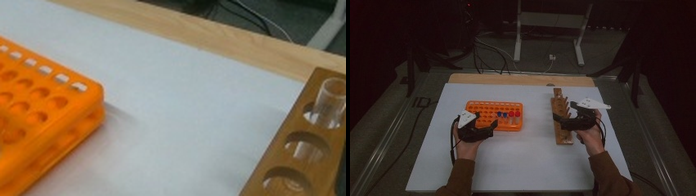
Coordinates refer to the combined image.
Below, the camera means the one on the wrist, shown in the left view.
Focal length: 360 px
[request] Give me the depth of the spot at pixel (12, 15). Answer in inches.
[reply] 19.7 inches
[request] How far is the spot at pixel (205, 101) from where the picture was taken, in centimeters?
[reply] 35.7 centimeters
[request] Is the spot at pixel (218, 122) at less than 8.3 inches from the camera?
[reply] No
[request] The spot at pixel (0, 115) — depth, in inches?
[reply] 10.7 inches
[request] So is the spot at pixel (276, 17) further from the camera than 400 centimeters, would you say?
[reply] No
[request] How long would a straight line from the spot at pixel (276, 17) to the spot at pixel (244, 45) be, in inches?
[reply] 54.2 inches
